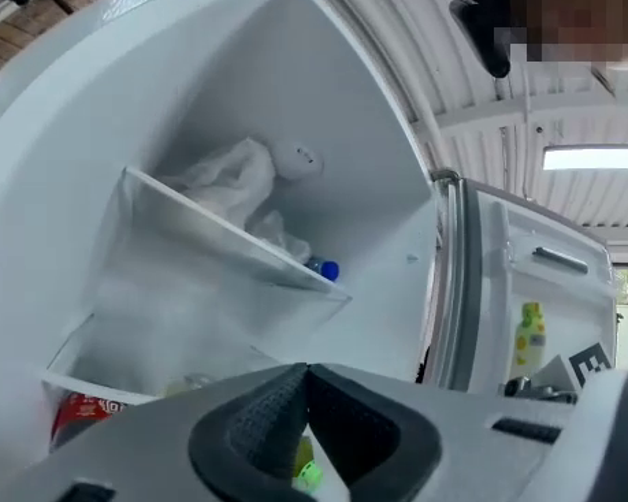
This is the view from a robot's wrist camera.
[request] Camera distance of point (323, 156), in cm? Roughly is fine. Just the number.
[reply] 32
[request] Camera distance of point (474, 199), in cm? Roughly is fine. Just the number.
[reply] 31
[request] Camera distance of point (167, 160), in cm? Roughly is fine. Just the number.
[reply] 32
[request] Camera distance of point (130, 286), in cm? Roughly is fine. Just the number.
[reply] 34
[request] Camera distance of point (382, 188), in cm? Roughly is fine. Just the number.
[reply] 35
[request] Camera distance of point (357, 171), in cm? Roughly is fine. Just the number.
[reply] 33
